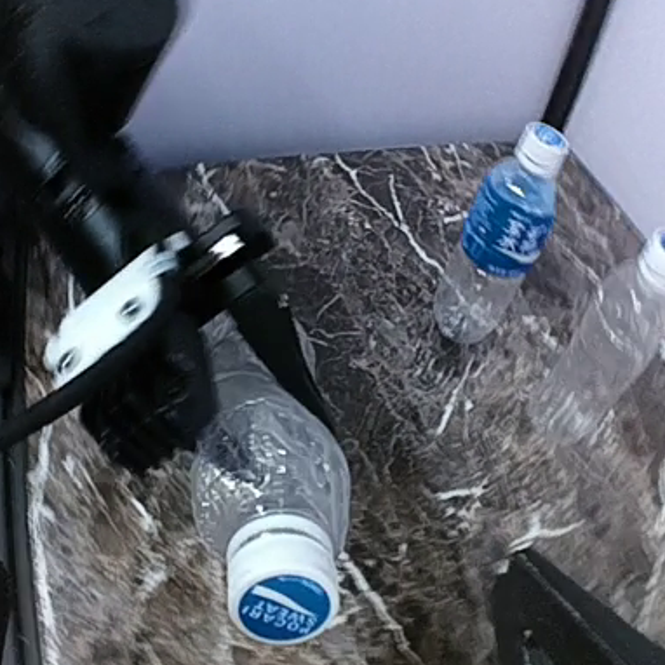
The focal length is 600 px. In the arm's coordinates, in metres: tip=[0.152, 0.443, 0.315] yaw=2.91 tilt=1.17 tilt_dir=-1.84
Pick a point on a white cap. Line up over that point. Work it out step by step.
White cap: pixel (281, 573)
Going straight down, the gripper lands at: (236, 640)
Offset right in the picture ≈ 0.011 m
Offset up in the picture ≈ 0.016 m
Picture right, in the arm's axes = (cos(yaw), sin(yaw)) = (cos(2.91), sin(2.91)) = (-0.973, 0.230)
Picture up, in the arm's axes = (-sin(yaw), cos(yaw)) = (-0.230, -0.973)
Move = offset right × picture right + offset up × picture up = 0.011 × (-0.973, 0.230) + 0.016 × (-0.230, -0.973) = (-0.014, -0.013) m
New position = tip + move = (0.152, 0.443) + (-0.014, -0.013) = (0.138, 0.430) m
Distance to move = √((-0.014)² + (-0.013)²) = 0.019 m
Lined up already (within 0.02 m)? 0.019 < 0.02, so yes
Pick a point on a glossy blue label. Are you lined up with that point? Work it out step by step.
Glossy blue label: pixel (281, 610)
Going straight down, the gripper lands at: (236, 640)
Offset right in the picture ≈ 0.012 m
Offset up in the picture ≈ 0.008 m
Picture right, in the arm's axes = (cos(yaw), sin(yaw)) = (cos(2.91), sin(2.91)) = (-0.973, 0.230)
Picture up, in the arm's axes = (-sin(yaw), cos(yaw)) = (-0.230, -0.973)
Move = offset right × picture right + offset up × picture up = 0.012 × (-0.973, 0.230) + 0.008 × (-0.230, -0.973) = (-0.014, -0.005) m
New position = tip + move = (0.152, 0.443) + (-0.014, -0.005) = (0.138, 0.438) m
Distance to move = √((-0.014)² + (-0.005)²) = 0.015 m
Lined up (within 0.02 m)? 0.015 < 0.02, so yes
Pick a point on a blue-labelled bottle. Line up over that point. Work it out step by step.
Blue-labelled bottle: pixel (509, 221)
Going straight down, the gripper lands at: (236, 640)
Offset right in the picture ≈ 0.197 m
Offset up in the picture ≈ 0.278 m
Picture right, in the arm's axes = (cos(yaw), sin(yaw)) = (cos(2.91), sin(2.91)) = (-0.973, 0.230)
Picture up, in the arm's axes = (-sin(yaw), cos(yaw)) = (-0.230, -0.973)
Move = offset right × picture right + offset up × picture up = 0.197 × (-0.973, 0.230) + 0.278 × (-0.230, -0.973) = (-0.256, -0.225) m
New position = tip + move = (0.152, 0.443) + (-0.256, -0.225) = (-0.104, 0.218) m
Distance to move = √((-0.256)² + (-0.225)²) = 0.341 m
Lined up already (within 0.02 m)? 0.341 ≥ 0.02, so no
